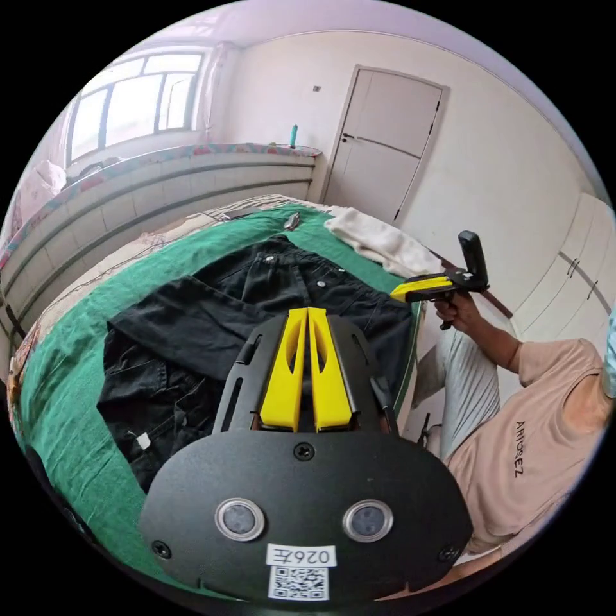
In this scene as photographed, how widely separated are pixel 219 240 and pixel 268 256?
209 mm

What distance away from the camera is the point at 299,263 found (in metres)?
0.48

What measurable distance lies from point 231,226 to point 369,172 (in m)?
2.02

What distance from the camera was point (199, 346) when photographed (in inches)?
11.24

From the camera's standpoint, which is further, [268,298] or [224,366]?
[268,298]

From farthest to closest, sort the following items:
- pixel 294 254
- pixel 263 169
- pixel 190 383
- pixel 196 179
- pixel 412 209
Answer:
pixel 412 209 → pixel 263 169 → pixel 196 179 → pixel 294 254 → pixel 190 383

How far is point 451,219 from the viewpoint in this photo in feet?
5.06

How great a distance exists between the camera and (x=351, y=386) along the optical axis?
73 millimetres

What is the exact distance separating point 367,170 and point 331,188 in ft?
1.80

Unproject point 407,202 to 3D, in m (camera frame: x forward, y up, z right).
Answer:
(1.711, 1.310, 1.131)

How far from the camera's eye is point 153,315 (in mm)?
283

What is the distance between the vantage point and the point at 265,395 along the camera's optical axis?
0.228ft

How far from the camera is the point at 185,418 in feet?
0.66

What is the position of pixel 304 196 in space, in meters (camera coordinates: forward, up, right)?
(2.222, 1.652, -0.102)

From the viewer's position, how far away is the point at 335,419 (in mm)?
61

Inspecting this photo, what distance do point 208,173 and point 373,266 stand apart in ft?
4.66

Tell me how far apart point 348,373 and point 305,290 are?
1.124 ft

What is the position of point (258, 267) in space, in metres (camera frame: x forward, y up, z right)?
(0.420, 0.113, -0.130)

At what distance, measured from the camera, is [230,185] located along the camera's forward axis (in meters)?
1.24

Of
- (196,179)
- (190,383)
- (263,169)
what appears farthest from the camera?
(263,169)

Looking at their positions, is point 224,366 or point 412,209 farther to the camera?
point 412,209

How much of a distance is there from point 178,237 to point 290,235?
0.41m

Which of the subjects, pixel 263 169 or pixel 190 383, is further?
pixel 263 169
